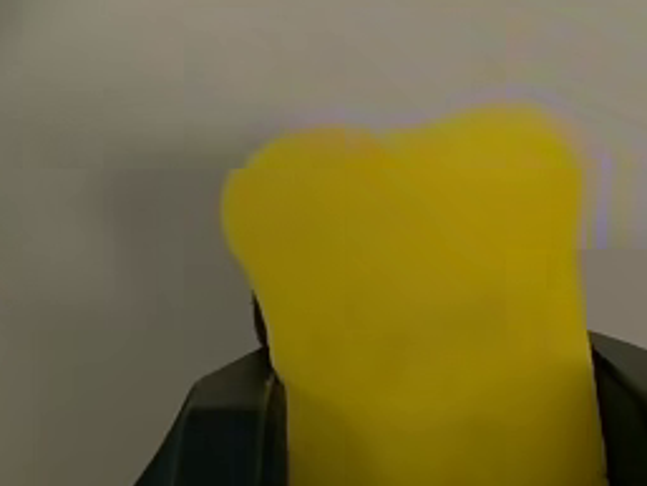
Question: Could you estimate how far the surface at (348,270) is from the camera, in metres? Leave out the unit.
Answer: 0.09

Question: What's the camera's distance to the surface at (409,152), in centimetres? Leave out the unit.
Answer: 9

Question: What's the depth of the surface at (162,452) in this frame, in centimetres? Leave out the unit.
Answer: 7

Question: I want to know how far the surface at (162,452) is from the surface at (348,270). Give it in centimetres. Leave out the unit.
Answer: 2

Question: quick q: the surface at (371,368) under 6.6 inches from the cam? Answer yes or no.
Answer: yes

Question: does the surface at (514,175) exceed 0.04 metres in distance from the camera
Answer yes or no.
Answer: yes

